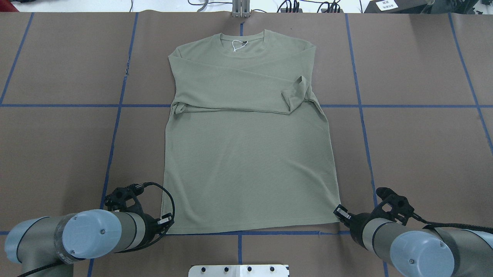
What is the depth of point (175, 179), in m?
0.796
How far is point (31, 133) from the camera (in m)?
0.857
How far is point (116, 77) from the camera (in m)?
0.935
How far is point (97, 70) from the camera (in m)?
0.939
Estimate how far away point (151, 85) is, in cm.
92.6
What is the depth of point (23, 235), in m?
0.454
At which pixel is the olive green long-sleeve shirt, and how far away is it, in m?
(265, 158), 0.835 m
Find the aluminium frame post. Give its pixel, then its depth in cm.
(240, 8), 98.9 cm
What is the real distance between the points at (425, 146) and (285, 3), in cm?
79.6
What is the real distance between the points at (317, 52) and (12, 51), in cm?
109.4
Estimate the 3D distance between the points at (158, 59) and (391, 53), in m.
0.845
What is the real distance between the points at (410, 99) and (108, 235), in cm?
96.3
